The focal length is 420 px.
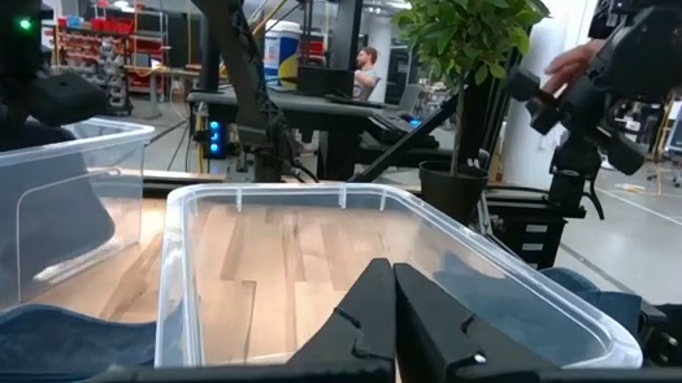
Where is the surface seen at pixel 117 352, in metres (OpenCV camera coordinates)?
(-0.181, 0.131, 0.341)

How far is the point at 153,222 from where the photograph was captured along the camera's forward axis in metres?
0.650

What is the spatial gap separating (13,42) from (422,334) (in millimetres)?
470

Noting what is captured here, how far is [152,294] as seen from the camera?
0.475 m

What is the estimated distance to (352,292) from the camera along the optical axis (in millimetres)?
83

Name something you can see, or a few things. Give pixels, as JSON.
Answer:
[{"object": "plant", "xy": [472, 21]}]

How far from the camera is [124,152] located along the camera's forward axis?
1.756 feet

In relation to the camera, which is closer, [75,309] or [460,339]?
[460,339]

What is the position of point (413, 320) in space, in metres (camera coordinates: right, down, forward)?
(0.014, 0.024, 0.077)

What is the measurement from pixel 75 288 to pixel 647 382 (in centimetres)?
54.5

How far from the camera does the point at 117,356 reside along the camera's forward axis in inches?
13.34

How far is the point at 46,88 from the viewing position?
41.7cm

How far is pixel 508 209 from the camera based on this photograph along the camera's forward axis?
91.6 cm

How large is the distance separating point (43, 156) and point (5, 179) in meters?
0.037

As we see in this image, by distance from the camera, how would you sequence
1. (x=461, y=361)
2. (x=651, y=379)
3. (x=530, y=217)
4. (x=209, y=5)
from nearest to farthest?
(x=651, y=379) < (x=461, y=361) < (x=209, y=5) < (x=530, y=217)

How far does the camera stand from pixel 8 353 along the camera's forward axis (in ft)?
1.022

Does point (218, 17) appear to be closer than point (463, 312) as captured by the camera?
No

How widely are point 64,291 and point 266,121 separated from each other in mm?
377
